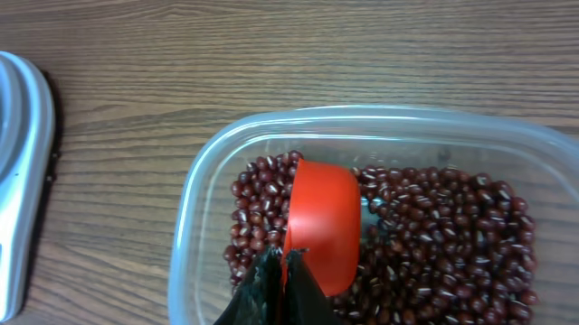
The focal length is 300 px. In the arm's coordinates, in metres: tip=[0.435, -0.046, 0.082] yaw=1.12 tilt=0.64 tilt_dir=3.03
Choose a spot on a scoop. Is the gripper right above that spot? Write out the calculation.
Scoop: at (322, 234)
Going straight down, the gripper lands at: (322, 242)
Gap right in the image ≈ 0.009 m
Gap up in the image ≈ 0.010 m
Image right, in the arm's axes = (cos(yaw), sin(yaw)) = (cos(1.12), sin(1.12)) = (0.436, 0.900)
Image up, in the arm's axes = (-sin(yaw), cos(yaw)) = (-0.900, 0.436)
Move = gap right · image right + gap up · image up = 0.009 · (0.436, 0.900) + 0.010 · (-0.900, 0.436) = (-0.005, 0.012) m
Target = tip + move = (0.435, -0.046) + (-0.005, 0.012) = (0.430, -0.034) m
Distance to move = √((-0.005)² + 0.012²) = 0.013 m
Lined up (within 0.02 m)? 0.013 < 0.02, so yes
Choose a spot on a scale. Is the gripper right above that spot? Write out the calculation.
Scale: at (27, 108)
Going straight down, the gripper lands at: (322, 242)
Gap right in the image ≈ -0.234 m
Gap up in the image ≈ 0.099 m
Image right, in the arm's axes = (cos(yaw), sin(yaw)) = (cos(1.12), sin(1.12)) = (0.436, 0.900)
Image up, in the arm's axes = (-sin(yaw), cos(yaw)) = (-0.900, 0.436)
Move = gap right · image right + gap up · image up = -0.234 · (0.436, 0.900) + 0.099 · (-0.900, 0.436) = (-0.191, -0.167) m
Target = tip + move = (0.435, -0.046) + (-0.191, -0.167) = (0.244, -0.213) m
Distance to move = √((-0.191)² + (-0.167)²) = 0.254 m
Lined up (within 0.02 m)? 0.254 ≥ 0.02, so no
